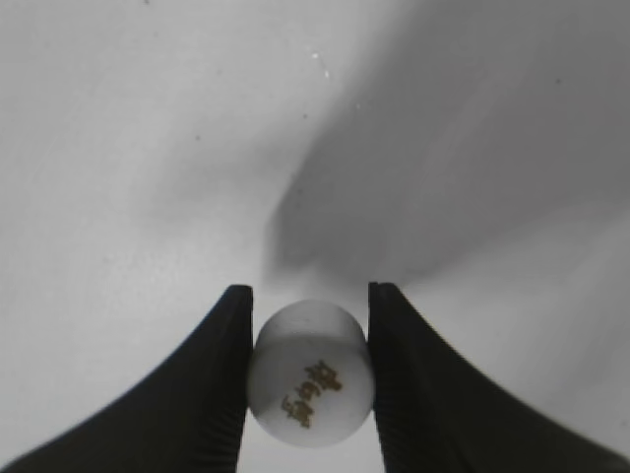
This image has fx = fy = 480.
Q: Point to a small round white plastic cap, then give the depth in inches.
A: (x=310, y=383), 4.1 inches
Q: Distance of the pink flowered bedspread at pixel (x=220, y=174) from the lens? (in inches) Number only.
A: Can't see any pink flowered bedspread
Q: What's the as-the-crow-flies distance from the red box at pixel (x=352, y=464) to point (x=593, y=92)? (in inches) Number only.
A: Red box not visible
